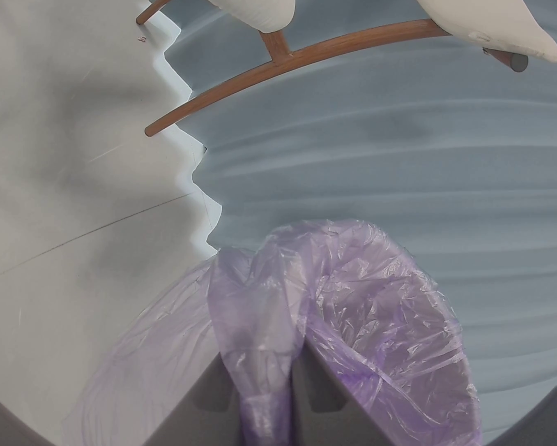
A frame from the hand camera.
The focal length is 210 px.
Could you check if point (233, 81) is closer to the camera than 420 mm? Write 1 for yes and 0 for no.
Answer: 1
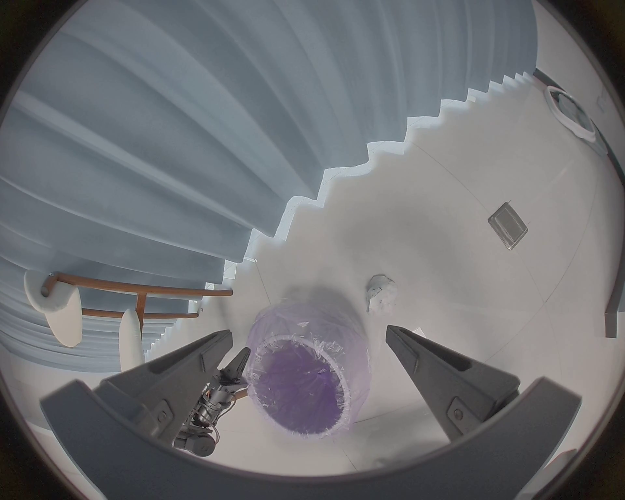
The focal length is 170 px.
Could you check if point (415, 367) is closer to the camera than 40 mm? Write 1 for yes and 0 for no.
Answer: 0
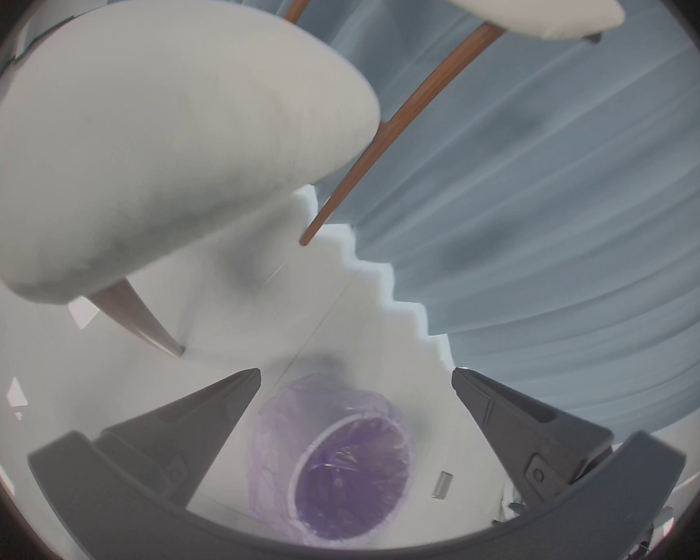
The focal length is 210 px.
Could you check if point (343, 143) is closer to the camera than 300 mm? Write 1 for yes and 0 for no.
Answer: 1
